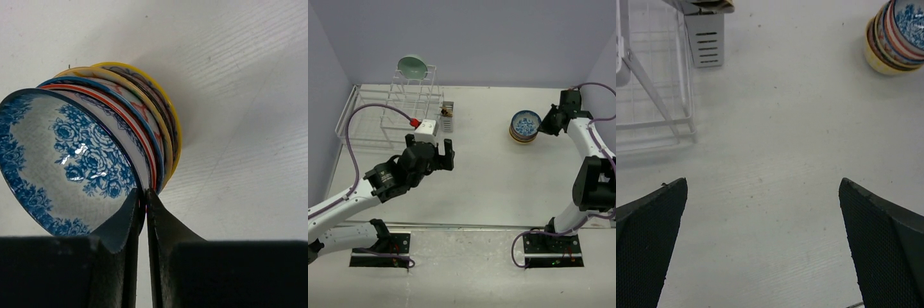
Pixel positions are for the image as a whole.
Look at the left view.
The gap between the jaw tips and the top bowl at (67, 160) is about 0.082 m.
